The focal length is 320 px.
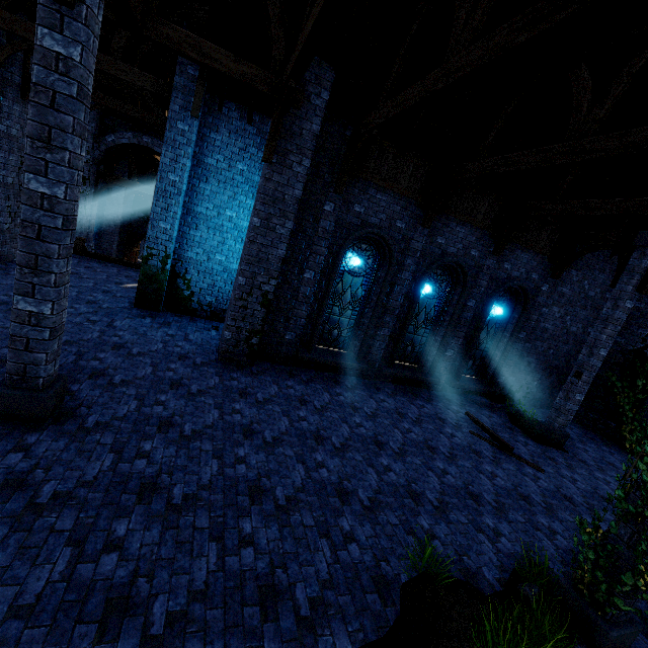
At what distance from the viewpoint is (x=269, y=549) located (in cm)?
417

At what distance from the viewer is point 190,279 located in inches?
449

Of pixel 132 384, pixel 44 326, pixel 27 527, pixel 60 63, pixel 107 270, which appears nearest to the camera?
pixel 27 527

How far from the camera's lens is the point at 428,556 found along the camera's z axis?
15.1 feet

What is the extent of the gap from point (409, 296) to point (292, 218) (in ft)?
15.4

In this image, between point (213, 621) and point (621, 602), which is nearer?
point (213, 621)

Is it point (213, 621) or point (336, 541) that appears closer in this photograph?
point (213, 621)

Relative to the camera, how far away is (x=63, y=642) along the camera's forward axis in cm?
279

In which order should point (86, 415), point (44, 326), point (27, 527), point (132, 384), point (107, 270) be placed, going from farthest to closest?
point (107, 270) → point (132, 384) → point (86, 415) → point (44, 326) → point (27, 527)

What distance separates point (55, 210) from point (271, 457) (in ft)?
16.3

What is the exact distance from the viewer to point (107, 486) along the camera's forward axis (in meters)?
4.31

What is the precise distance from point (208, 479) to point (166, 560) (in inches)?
51.6

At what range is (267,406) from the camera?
7.49 m

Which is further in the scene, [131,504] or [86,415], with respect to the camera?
[86,415]

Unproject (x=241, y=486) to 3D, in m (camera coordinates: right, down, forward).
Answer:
(-1.28, 2.51, 5.01)

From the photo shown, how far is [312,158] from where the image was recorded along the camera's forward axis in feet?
27.9

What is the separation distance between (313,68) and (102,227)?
21357mm

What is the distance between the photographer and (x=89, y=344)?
25.2ft

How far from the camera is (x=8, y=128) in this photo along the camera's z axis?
32.9ft

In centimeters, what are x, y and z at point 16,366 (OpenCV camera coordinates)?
(-447, 61, 471)

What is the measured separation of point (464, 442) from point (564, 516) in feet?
8.13

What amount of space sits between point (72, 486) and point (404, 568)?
456cm

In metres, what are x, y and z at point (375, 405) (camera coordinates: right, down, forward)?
(1.48, 2.35, 9.36)
